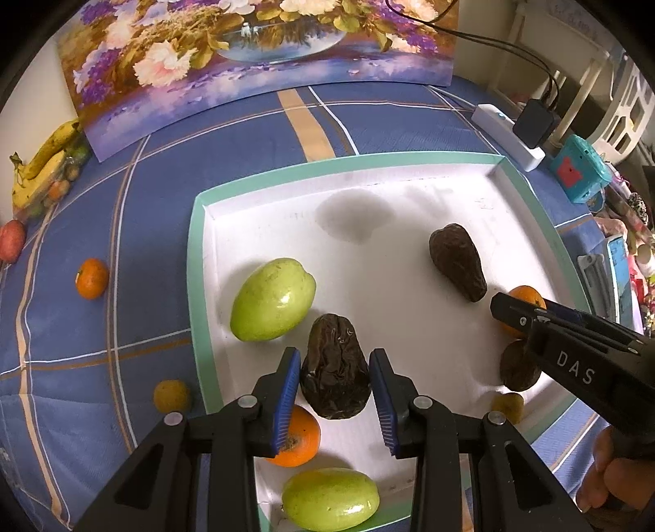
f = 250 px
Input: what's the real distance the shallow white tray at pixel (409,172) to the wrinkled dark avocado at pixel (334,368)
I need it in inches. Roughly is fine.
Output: 7 in
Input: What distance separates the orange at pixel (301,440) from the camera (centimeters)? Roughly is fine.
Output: 10 cm
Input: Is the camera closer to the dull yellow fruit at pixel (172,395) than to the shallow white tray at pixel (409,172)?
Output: yes
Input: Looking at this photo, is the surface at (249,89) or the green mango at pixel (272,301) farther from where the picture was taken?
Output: the surface at (249,89)
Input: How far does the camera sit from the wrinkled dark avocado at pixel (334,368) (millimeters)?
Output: 111 mm
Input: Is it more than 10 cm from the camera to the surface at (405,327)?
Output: yes
